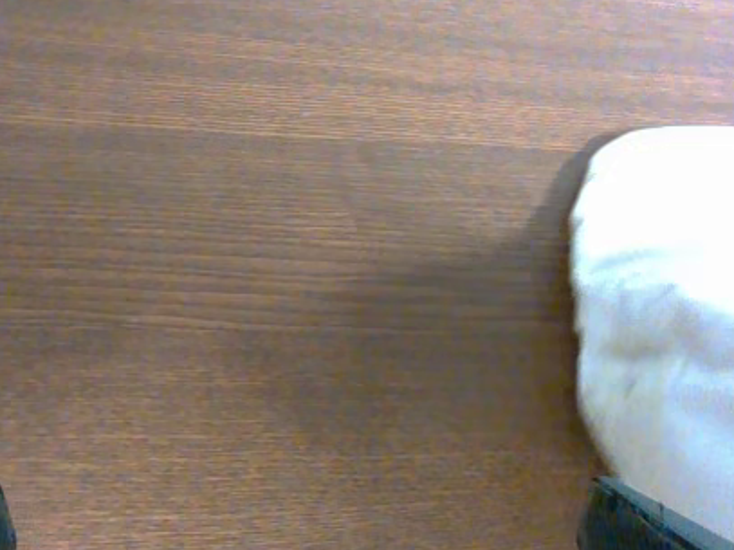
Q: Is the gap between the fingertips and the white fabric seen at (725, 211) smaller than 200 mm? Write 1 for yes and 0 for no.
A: 0
